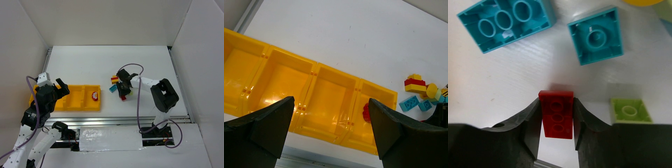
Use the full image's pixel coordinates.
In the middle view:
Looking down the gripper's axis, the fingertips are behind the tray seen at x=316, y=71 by 6.2 in.
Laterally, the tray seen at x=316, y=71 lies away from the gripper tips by 1.7 in to the left.
